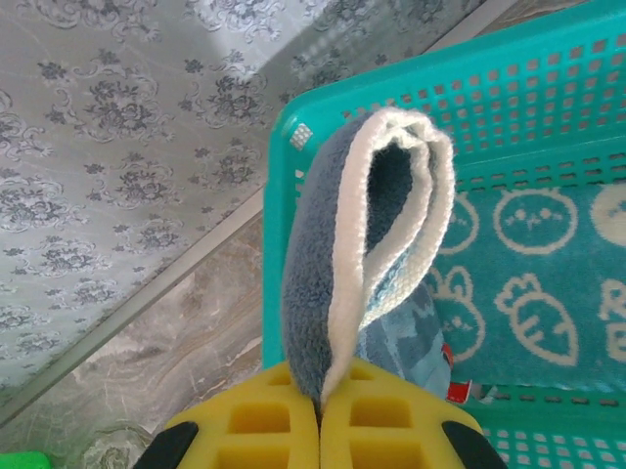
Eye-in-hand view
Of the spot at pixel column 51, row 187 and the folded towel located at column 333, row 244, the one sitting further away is the spot at pixel column 51, row 187.
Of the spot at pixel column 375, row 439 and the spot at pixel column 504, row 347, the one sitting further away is the spot at pixel column 504, row 347.
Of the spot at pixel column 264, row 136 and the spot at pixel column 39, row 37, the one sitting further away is the spot at pixel column 264, row 136.
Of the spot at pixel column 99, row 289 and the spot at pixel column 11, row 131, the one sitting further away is the spot at pixel column 99, row 289.
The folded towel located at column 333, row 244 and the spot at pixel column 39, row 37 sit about 9 in from each other.
